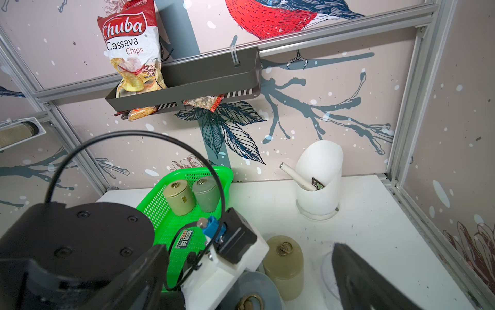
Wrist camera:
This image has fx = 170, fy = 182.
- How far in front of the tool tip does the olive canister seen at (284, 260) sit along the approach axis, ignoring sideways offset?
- 5.6 inches
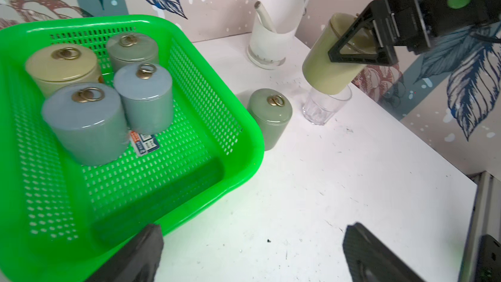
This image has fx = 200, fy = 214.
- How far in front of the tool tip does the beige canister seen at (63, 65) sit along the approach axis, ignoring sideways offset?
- 8.5 inches
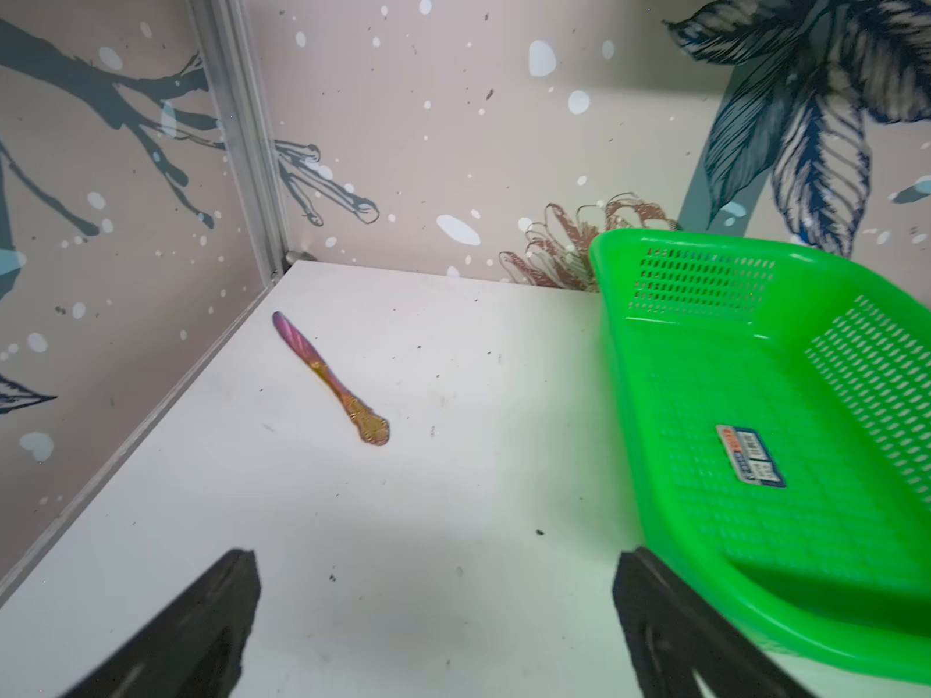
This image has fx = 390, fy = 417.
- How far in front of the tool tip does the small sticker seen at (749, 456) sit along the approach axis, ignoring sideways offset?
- 7.3 inches
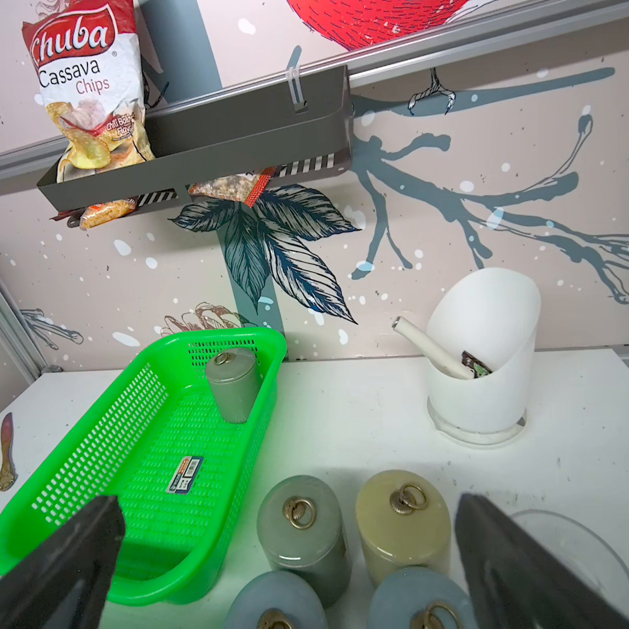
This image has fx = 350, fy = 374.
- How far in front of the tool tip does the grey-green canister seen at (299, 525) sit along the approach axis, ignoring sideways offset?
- 5.3 inches
